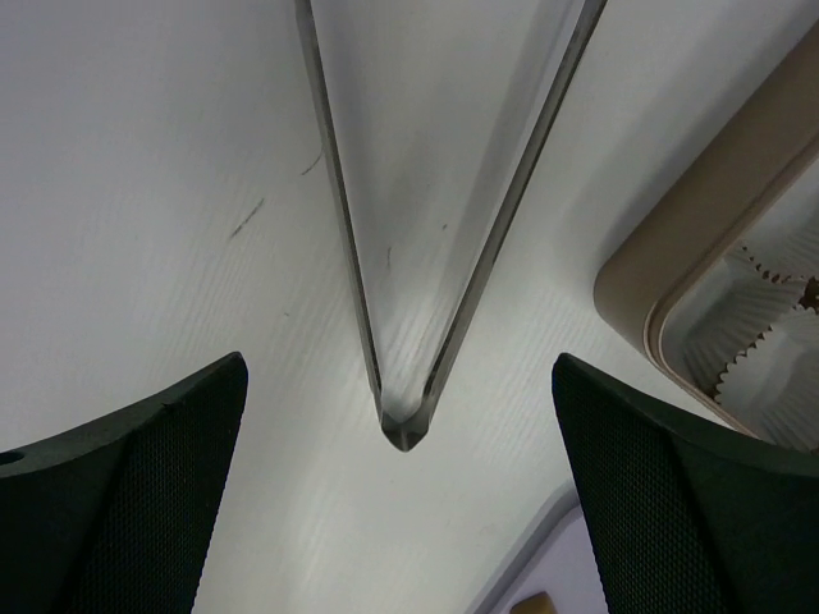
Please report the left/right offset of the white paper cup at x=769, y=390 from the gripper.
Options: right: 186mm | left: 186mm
right: 186mm
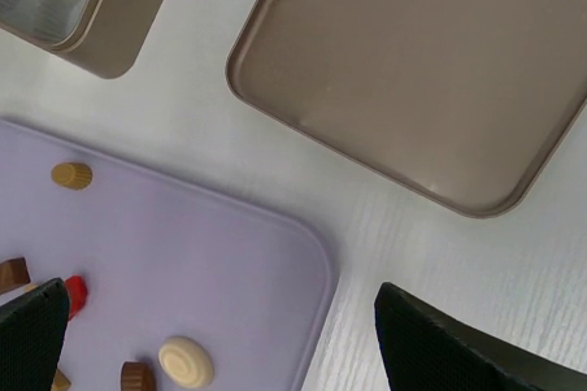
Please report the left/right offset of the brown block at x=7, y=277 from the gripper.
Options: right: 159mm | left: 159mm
left: 159mm
